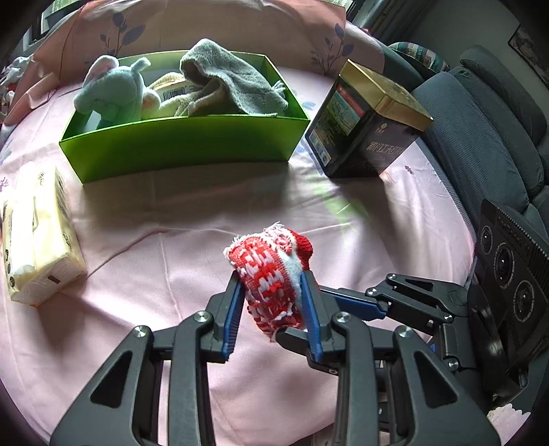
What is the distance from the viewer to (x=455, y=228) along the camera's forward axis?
0.391 metres

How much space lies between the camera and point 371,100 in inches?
7.25

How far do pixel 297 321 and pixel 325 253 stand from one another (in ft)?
0.393

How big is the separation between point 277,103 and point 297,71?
35.8 cm

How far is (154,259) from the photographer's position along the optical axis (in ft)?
0.543

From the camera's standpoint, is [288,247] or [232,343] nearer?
[232,343]

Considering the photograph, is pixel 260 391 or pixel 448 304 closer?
pixel 448 304

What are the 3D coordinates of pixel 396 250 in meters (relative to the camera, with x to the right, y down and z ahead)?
(0.169, 0.037, 0.258)

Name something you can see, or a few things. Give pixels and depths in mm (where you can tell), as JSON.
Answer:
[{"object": "grey towel", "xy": [233, 82]}, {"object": "green box", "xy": [182, 148], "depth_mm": 192}, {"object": "pink cloth", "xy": [171, 240], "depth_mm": 178}, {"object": "pale green plush toy", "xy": [114, 93]}, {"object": "grey upholstered seat", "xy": [480, 137]}]

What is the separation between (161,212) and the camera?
0.612 feet

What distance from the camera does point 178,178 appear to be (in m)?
0.209

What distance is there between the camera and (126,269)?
0.499 ft

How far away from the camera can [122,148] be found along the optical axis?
0.511ft

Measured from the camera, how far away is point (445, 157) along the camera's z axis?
568 mm

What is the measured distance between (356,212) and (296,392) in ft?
0.744

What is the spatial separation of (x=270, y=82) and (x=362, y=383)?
35.9cm

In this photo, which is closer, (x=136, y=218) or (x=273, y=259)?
(x=273, y=259)

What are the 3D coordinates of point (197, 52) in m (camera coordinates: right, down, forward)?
(-0.076, -0.166, 0.142)
